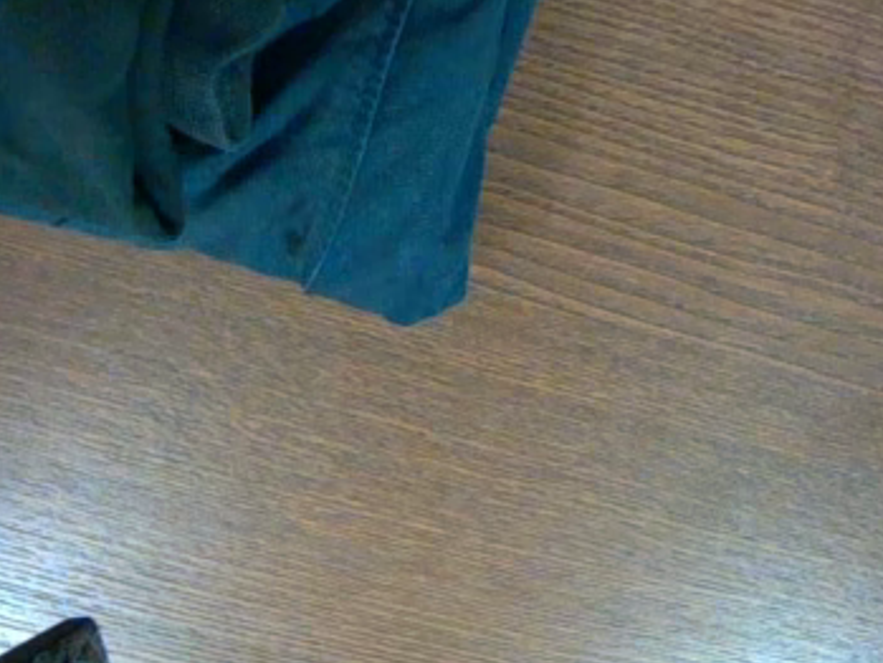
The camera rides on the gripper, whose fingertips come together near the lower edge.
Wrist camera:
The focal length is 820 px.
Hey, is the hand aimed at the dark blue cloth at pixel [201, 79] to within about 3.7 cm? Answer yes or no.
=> no
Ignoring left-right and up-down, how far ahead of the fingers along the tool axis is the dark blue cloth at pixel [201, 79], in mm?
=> 91
